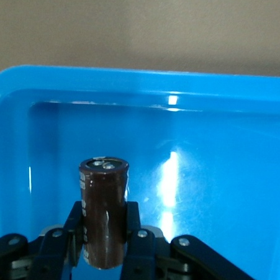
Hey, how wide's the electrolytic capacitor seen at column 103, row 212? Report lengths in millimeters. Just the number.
25
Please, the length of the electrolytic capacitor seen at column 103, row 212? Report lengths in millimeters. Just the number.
65
